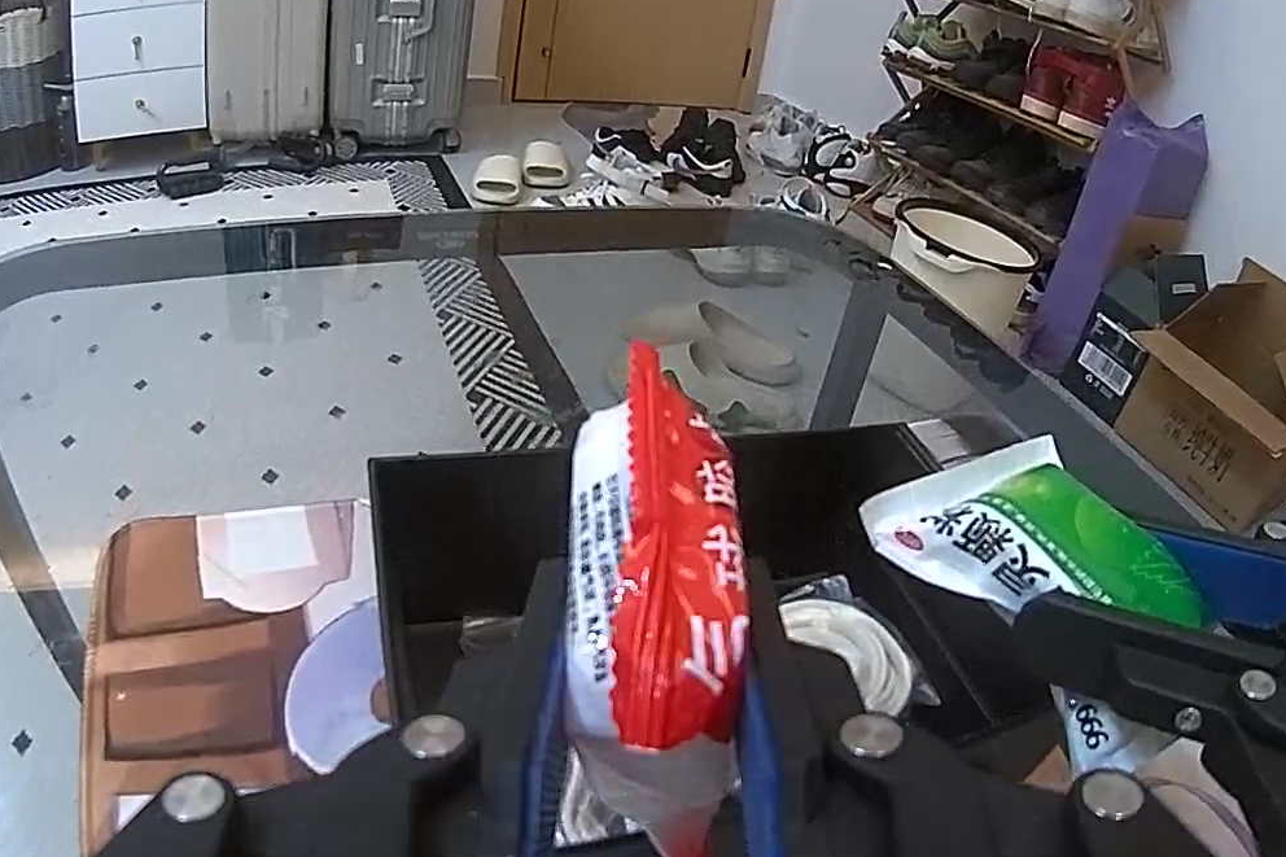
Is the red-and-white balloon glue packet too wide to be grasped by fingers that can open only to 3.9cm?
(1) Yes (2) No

2

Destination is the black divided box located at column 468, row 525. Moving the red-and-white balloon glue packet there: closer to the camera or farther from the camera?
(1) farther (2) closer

1

